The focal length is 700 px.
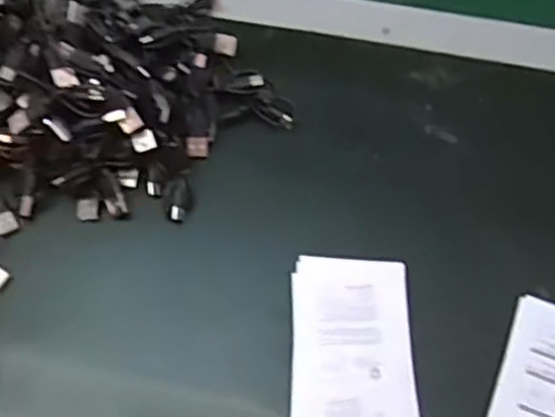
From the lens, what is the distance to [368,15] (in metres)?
0.503

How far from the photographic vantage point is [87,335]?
1.309 ft

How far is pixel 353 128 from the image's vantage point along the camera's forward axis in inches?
17.86

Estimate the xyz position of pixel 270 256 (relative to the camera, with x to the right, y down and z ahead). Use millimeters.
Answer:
(-4, 27, 403)

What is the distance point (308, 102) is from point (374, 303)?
0.487 ft

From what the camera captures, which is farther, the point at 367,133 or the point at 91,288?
the point at 367,133

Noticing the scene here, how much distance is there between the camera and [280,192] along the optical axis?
425 mm

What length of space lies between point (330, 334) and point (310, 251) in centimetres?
4.9

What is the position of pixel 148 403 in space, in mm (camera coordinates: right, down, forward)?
(-71, 106, 385)

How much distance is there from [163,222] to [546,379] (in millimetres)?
232

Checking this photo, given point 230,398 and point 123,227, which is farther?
point 123,227

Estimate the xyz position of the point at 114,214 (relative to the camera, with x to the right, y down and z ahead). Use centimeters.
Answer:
(-9.9, 0.3, 42.1)

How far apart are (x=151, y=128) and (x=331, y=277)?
139 mm

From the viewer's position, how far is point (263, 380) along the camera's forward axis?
37.8 cm

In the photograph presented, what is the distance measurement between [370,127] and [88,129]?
0.587 feet

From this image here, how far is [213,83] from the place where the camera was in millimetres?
438

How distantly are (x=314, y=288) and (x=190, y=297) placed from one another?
0.072m

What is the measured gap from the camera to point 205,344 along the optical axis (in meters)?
0.395

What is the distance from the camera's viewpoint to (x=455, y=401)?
15.01 inches

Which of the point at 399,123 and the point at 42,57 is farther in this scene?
the point at 399,123

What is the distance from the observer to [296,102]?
0.465 meters
